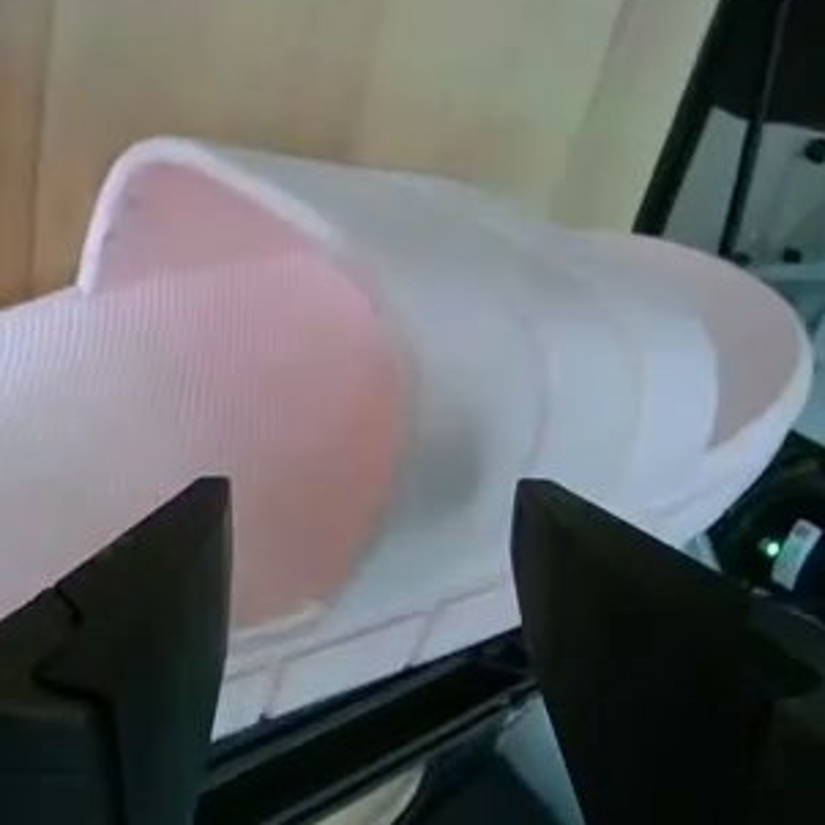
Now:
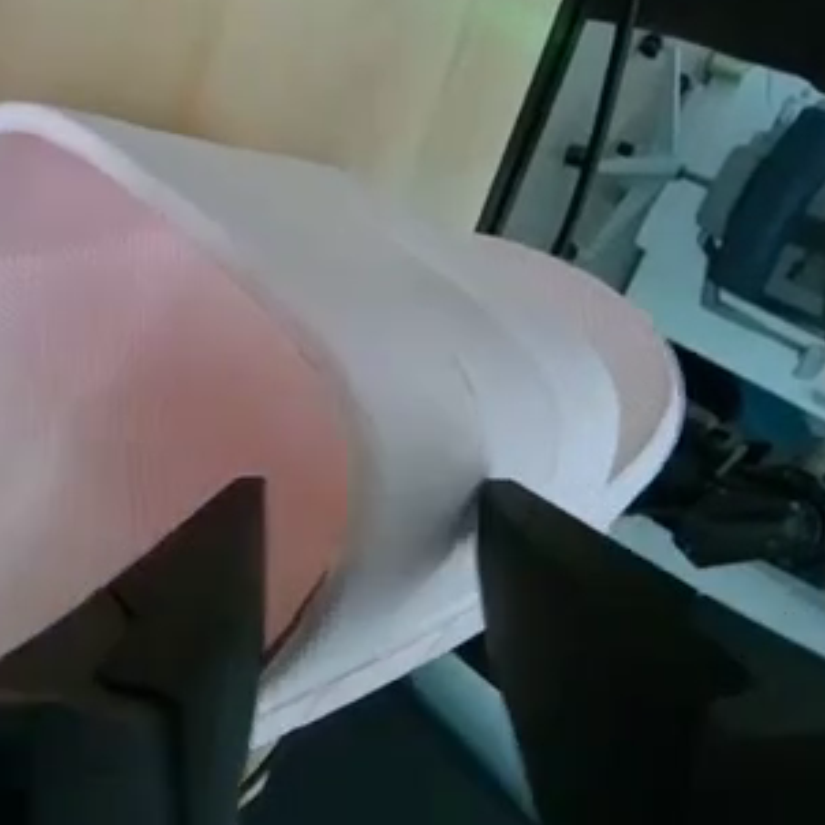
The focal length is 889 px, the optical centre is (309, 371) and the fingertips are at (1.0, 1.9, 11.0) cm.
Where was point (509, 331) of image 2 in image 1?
[605, 301]
